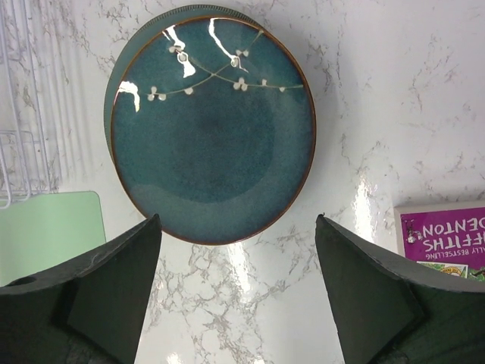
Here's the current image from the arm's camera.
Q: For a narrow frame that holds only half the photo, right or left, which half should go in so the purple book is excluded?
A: Left.
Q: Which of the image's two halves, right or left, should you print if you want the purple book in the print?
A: Right.
